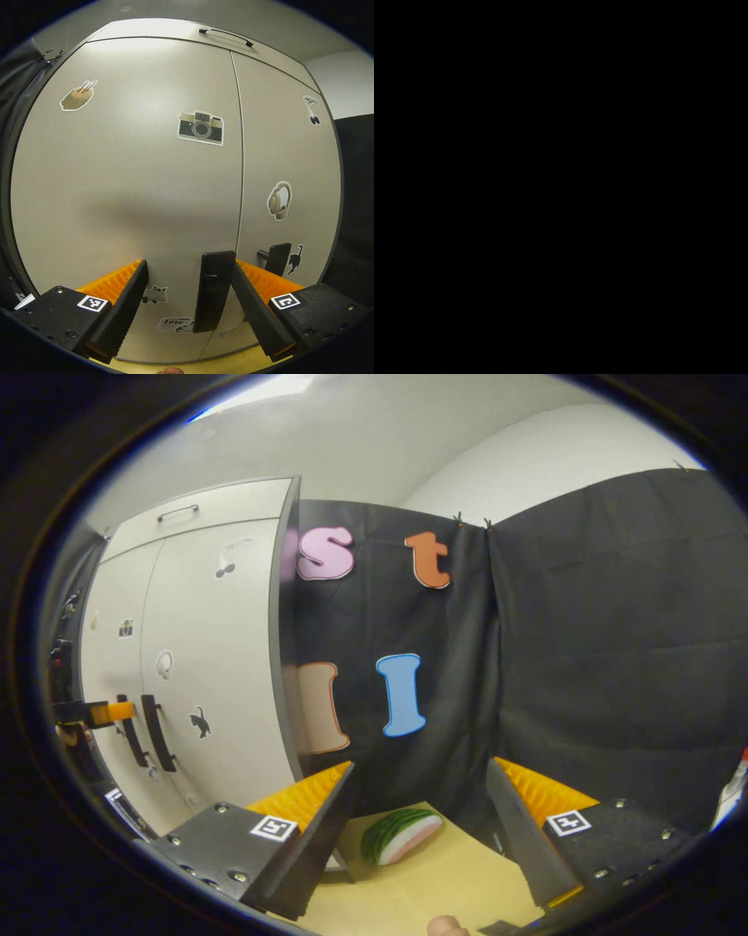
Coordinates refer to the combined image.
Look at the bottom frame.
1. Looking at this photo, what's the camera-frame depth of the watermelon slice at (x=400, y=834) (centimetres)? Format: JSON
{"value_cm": 50.8}
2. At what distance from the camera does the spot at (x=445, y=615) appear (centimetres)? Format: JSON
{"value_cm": 88.3}
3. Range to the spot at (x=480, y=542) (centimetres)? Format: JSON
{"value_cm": 94.7}
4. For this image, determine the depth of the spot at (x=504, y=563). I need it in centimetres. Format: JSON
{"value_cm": 87.2}
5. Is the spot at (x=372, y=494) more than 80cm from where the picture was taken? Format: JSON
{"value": true}
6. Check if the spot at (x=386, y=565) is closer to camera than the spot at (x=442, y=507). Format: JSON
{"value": true}
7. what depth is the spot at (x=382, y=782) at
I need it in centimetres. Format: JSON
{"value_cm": 79.7}
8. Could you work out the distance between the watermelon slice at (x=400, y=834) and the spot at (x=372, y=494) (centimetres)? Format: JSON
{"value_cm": 261.3}
